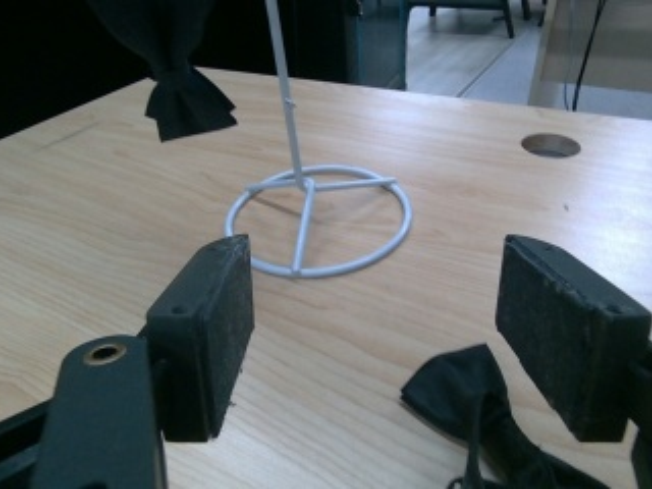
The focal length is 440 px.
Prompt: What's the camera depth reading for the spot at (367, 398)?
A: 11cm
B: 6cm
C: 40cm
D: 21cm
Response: D

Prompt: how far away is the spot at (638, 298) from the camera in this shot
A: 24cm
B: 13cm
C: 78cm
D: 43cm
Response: A

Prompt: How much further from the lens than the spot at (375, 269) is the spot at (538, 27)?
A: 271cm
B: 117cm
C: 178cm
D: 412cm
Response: A

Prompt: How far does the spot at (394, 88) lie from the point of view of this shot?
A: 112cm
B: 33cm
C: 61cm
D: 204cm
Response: D

